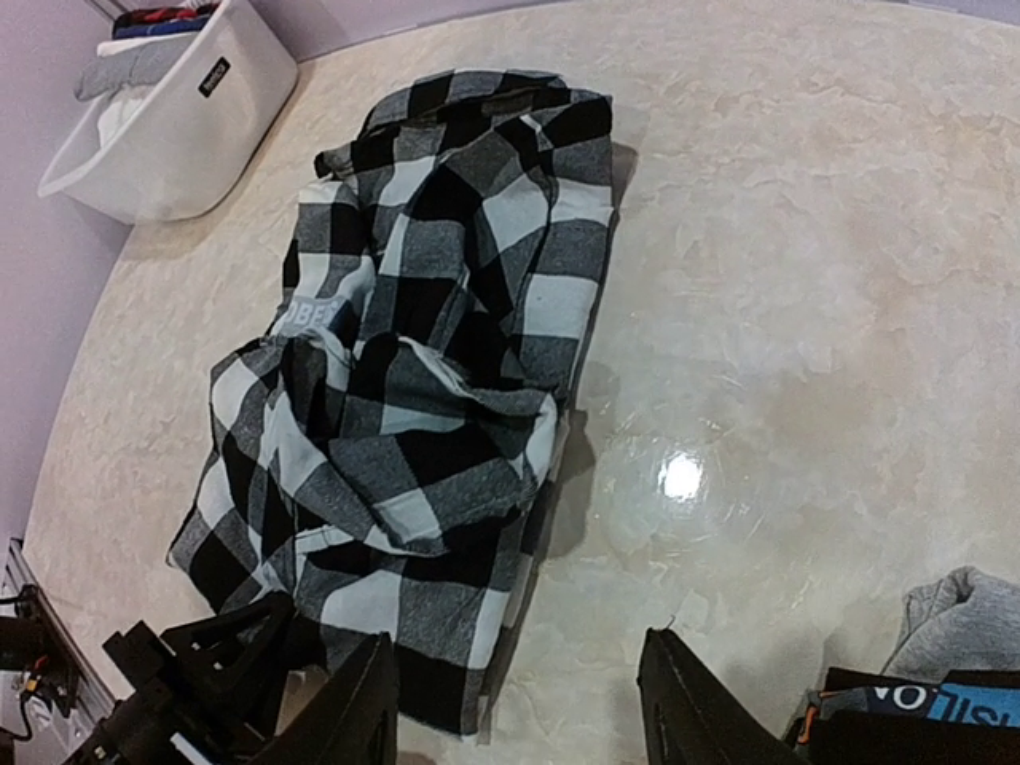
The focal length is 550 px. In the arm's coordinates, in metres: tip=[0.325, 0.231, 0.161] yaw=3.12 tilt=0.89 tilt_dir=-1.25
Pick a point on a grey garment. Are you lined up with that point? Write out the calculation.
Grey garment: at (936, 644)
Where the gripper would land if lowered vertically: (650, 616)
Error right in the picture ≈ 0.120 m
Error up in the picture ≈ -0.026 m
Picture right, in the arm's axes = (cos(yaw), sin(yaw)) = (cos(3.12), sin(3.12)) = (-1.000, 0.022)
Picture up, in the arm's axes = (-sin(yaw), cos(yaw)) = (-0.022, -1.000)
Move = error right · picture right + error up · picture up = 0.120 · (-1.000, 0.022) + (-0.026) · (-0.022, -1.000) = (-0.119, 0.029) m
Target = tip + move = (0.325, 0.231) + (-0.119, 0.029) = (0.206, 0.260) m
Distance to move = √((-0.119)² + 0.029²) = 0.122 m
Lined up (within 0.02 m)? 0.122 ≥ 0.02, so no
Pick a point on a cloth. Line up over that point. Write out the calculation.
Cloth: at (384, 426)
Where the gripper would land if lowered vertically: (650, 616)
Error right in the picture ≈ -0.107 m
Error up in the picture ≈ 0.092 m
Picture right, in the arm's axes = (cos(yaw), sin(yaw)) = (cos(3.12), sin(3.12)) = (-1.000, 0.022)
Picture up, in the arm's axes = (-sin(yaw), cos(yaw)) = (-0.022, -1.000)
Move = error right · picture right + error up · picture up = -0.107 · (-1.000, 0.022) + 0.092 · (-0.022, -1.000) = (0.105, -0.094) m
Target = tip + move = (0.325, 0.231) + (0.105, -0.094) = (0.430, 0.137) m
Distance to move = √(0.105² + (-0.094)²) = 0.141 m
Lined up before the move (within 0.02 m)? 0.141 ≥ 0.02, so no
